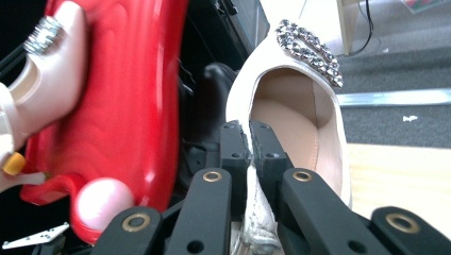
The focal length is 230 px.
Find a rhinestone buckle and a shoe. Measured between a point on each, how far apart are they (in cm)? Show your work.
Rhinestone buckle: pixel (42, 39), depth ≈ 22.1 cm
Shoe: pixel (39, 98), depth ≈ 22.2 cm
Gap in the image plane ≈ 5.6 cm
Depth gap = 22.2 - 22.1 = 0.1 cm
Straight-line distance = sqrt(gap in the image plane^2 + depth gap^2) = sqrt(5.6^2 + 0.1^2) = 5.6 cm
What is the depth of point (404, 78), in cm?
119.7
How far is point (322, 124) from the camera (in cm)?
17.0
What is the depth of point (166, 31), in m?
0.174
